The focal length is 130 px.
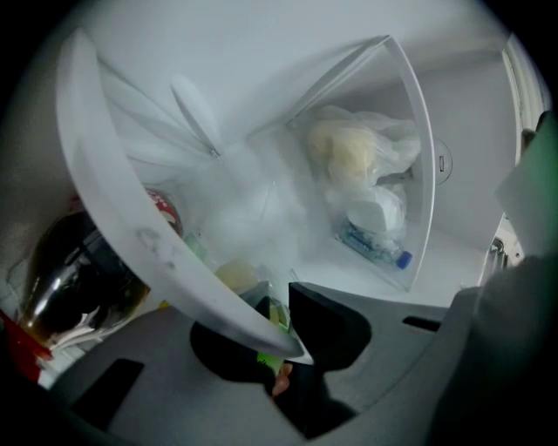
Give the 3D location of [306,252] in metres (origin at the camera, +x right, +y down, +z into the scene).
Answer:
(0.088, 0.106, 0.424)

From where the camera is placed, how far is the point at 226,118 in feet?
0.433

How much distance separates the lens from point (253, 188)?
30.9cm

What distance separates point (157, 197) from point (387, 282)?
452 mm

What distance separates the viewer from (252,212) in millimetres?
327

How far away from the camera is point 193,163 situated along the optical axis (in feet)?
0.720

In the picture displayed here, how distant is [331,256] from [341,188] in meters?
0.219

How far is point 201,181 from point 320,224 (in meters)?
0.351

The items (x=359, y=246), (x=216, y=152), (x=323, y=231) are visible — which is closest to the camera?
(x=216, y=152)

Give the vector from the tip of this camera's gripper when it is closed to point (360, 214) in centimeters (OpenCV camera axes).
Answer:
(16.6, -6.5, 14.8)

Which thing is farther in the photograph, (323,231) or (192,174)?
(323,231)

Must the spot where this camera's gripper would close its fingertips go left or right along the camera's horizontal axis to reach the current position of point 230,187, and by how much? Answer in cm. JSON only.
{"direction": "left", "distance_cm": 12.2}

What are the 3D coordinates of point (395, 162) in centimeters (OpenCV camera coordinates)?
(23.1, -11.6, 20.1)

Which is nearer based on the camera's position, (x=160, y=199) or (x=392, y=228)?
(x=160, y=199)

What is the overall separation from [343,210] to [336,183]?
81 mm

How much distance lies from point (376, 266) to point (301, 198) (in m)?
0.272

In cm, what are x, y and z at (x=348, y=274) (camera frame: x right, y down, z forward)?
(18.3, 14.6, 31.3)

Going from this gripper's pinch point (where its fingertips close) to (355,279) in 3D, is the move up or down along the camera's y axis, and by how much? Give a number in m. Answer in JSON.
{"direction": "down", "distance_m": 0.098}

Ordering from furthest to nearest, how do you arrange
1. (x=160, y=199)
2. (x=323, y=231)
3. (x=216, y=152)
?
1. (x=323, y=231)
2. (x=216, y=152)
3. (x=160, y=199)

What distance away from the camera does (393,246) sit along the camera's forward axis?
0.232 m

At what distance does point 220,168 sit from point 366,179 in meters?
0.299

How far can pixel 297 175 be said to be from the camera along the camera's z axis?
335mm

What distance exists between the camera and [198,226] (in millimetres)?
291

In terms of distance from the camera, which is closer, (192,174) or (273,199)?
(192,174)

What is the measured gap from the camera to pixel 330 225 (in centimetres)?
42.4

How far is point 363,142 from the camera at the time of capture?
177mm

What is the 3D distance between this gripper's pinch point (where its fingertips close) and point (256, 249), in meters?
0.264
